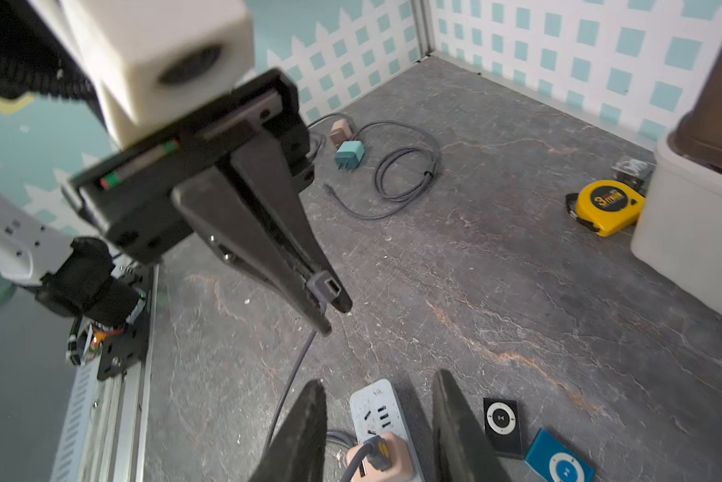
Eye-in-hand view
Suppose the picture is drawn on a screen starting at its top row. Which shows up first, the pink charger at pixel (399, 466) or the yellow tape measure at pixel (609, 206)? the yellow tape measure
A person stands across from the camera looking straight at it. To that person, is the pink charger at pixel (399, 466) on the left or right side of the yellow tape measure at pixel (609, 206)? right
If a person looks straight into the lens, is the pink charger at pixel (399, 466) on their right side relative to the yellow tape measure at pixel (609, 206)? yes
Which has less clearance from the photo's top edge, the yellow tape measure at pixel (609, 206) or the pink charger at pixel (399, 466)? the yellow tape measure
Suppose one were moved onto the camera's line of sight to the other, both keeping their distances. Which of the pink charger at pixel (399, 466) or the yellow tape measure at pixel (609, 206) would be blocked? the yellow tape measure
